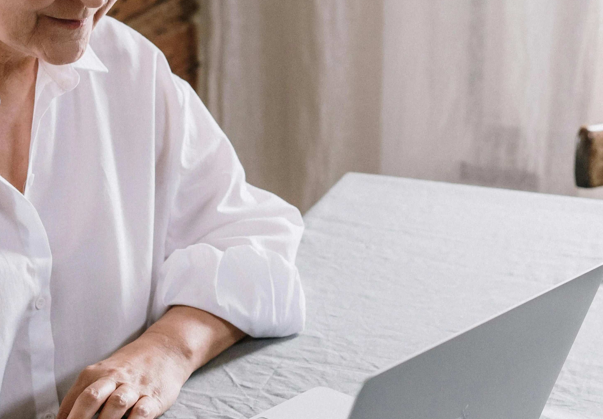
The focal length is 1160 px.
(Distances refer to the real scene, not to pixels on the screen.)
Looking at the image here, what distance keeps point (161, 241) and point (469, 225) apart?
436 millimetres

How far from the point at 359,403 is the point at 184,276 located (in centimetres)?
58

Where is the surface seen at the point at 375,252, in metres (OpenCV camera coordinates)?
(0.10, 0.06, 1.48)

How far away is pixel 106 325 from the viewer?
1268 mm

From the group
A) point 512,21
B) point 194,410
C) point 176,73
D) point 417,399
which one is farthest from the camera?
point 176,73

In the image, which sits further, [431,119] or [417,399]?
[431,119]

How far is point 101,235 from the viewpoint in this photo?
4.14 feet

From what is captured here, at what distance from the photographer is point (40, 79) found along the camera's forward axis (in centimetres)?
124

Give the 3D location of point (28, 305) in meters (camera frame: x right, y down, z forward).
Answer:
(-0.28, 0.10, 1.18)

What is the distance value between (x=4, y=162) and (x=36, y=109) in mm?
67

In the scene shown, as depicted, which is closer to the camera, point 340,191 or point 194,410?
point 194,410

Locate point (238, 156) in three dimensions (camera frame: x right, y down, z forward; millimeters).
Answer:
(-147, -122, 2677)

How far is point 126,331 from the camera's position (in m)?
1.30

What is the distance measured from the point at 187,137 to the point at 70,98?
17 centimetres

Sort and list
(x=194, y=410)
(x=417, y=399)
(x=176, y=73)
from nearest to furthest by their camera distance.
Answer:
(x=417, y=399), (x=194, y=410), (x=176, y=73)

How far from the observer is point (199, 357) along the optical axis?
1.18m

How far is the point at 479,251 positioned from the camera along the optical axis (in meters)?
1.49

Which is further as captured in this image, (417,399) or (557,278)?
(557,278)

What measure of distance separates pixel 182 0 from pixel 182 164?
1690 millimetres

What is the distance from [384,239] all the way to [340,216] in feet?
0.33

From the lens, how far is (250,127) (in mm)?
2963

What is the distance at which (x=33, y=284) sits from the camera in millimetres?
1174

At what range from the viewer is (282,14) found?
287 centimetres
